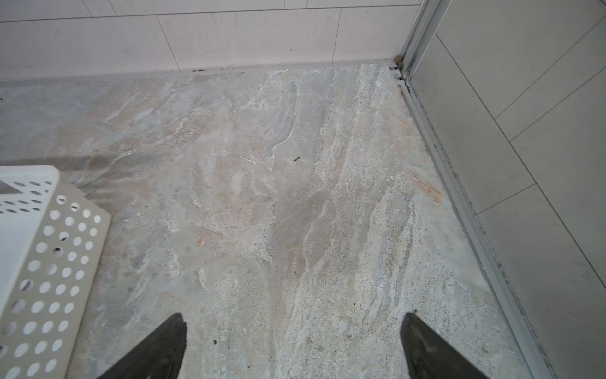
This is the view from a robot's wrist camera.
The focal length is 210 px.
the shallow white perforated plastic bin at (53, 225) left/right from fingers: left 233 millimetres
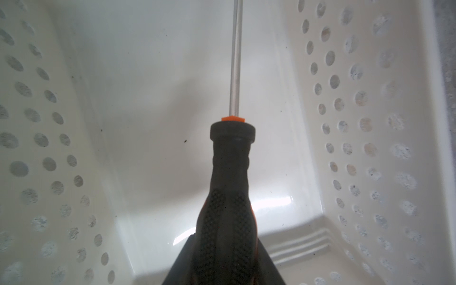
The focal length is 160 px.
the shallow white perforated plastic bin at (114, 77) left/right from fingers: left 88 millimetres
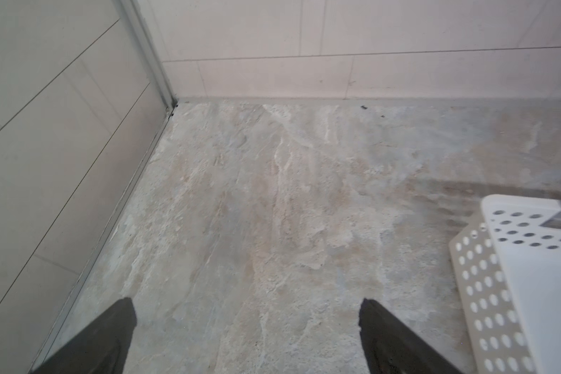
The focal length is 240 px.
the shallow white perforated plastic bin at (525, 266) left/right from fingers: right 309 millimetres
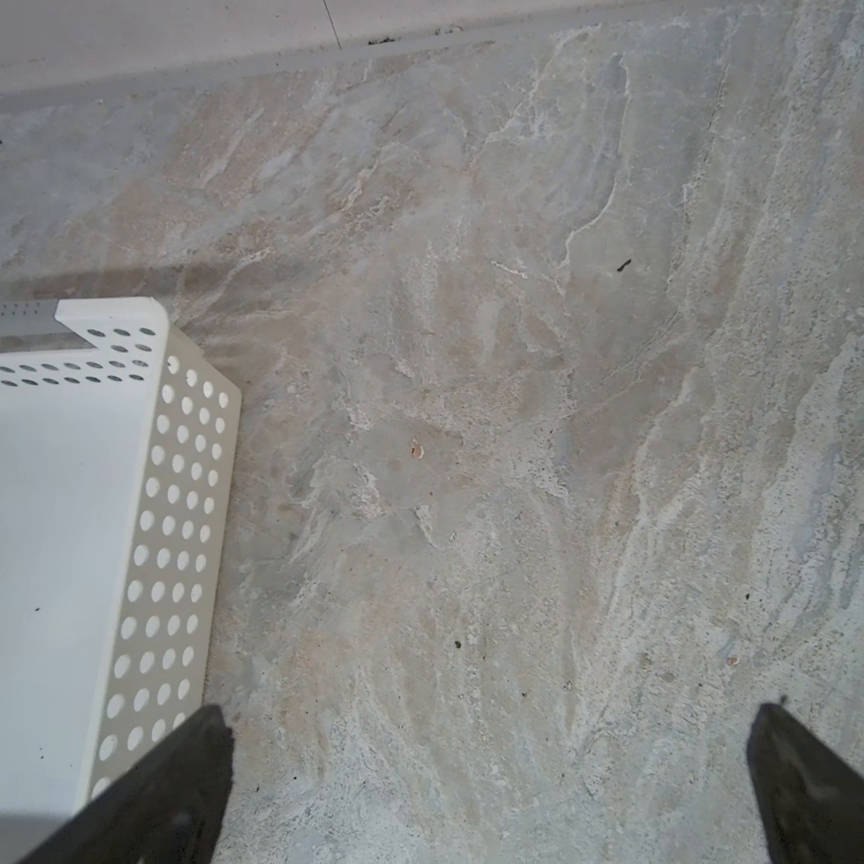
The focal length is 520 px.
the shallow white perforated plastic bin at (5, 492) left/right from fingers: left 315 millimetres
